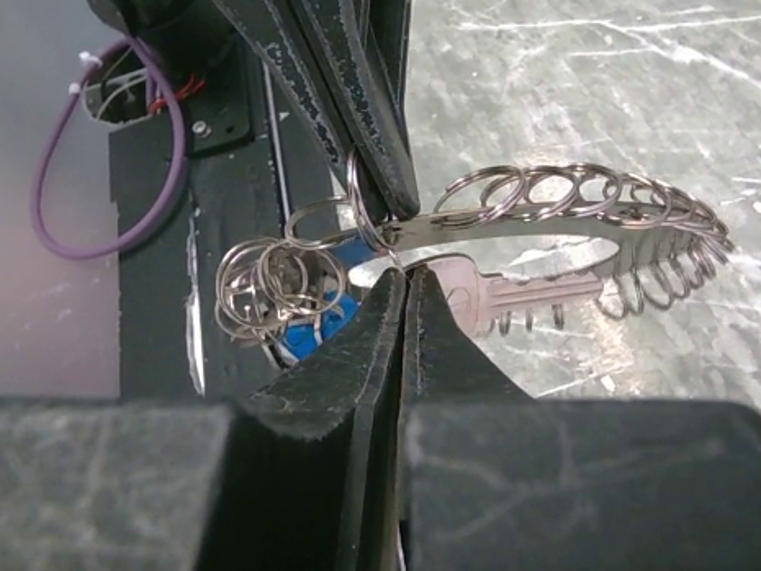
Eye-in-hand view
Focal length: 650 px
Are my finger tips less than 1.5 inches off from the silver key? Yes
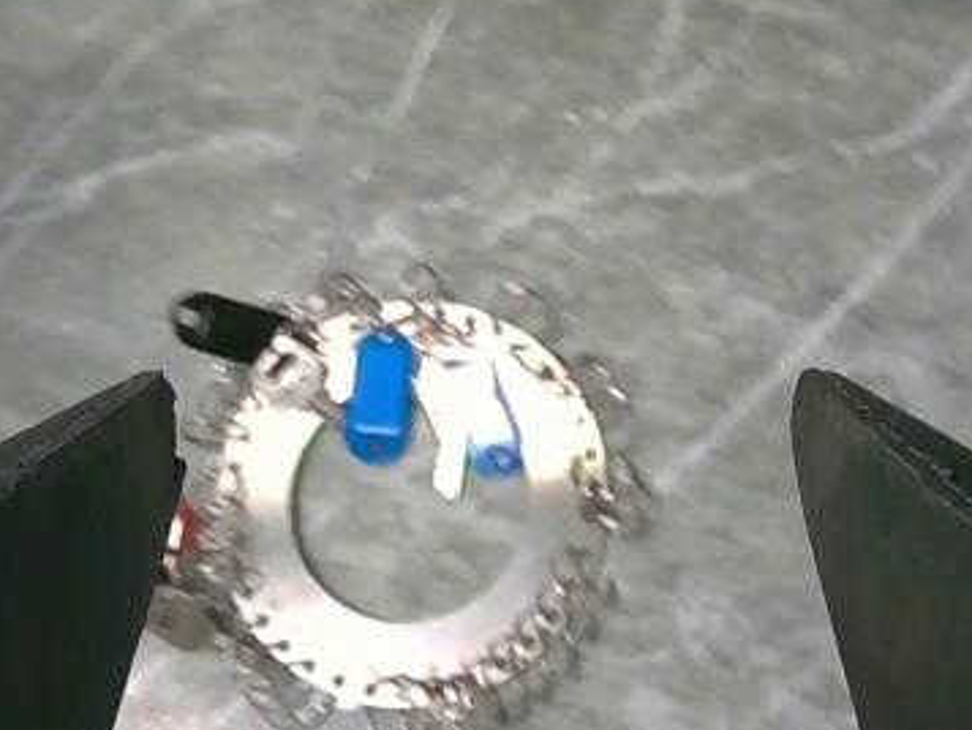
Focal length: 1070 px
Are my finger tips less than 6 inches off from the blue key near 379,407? No
